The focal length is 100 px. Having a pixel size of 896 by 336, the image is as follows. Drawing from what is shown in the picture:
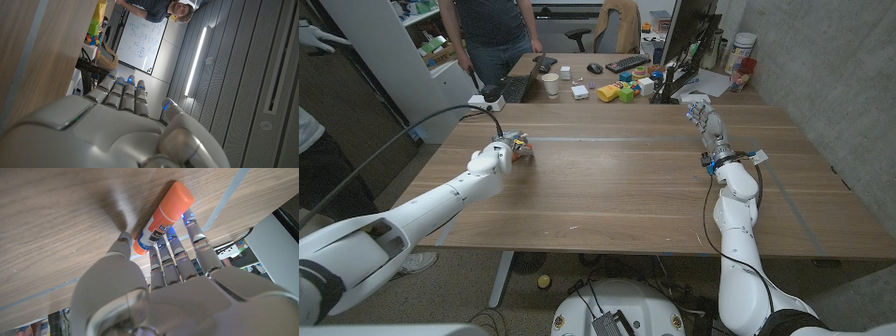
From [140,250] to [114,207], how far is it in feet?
0.22

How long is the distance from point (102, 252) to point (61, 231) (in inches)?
2.71

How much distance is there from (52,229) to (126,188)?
86 mm

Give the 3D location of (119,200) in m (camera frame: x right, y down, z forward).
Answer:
(-0.031, -0.052, 0.104)

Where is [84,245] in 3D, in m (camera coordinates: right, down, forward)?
(-0.092, -0.015, 0.145)

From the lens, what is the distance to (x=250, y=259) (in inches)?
59.52

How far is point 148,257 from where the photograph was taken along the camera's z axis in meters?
0.26

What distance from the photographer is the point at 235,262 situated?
5.826 feet

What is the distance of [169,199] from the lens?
0.10m

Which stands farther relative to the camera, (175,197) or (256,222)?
(256,222)

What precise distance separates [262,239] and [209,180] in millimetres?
1521

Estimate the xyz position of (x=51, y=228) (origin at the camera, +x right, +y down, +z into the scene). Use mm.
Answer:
(-100, -27, 106)

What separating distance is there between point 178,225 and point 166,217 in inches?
2.97

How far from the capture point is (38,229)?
0.335 ft

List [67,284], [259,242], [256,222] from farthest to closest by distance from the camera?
[259,242], [256,222], [67,284]

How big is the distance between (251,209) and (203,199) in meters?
0.16

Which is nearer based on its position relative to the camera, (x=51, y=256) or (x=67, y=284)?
(x=51, y=256)

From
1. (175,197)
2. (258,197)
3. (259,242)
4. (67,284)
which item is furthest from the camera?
(259,242)

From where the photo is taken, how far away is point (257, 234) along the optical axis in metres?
1.13

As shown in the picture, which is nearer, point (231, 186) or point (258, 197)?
point (231, 186)

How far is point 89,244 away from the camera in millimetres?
147

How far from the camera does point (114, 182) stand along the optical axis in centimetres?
8.8

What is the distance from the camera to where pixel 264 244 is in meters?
1.10
